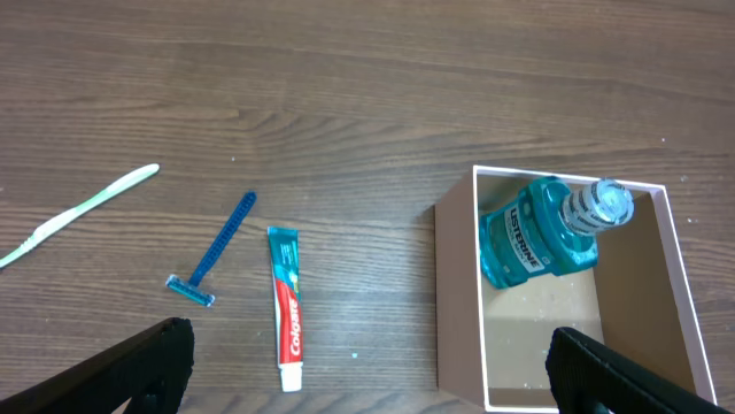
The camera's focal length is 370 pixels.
the blue razor lateral displacement relative to the gripper (cm; use signs: + is right) = -16.3
the pale green toothbrush lateral displacement relative to the gripper (cm; count right as positive) = -23.0
the toothpaste tube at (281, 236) lateral displacement relative to the gripper (cm; positive means right) = -8.3
the pale green toothbrush distance along gripper axis (cm) = 26.7
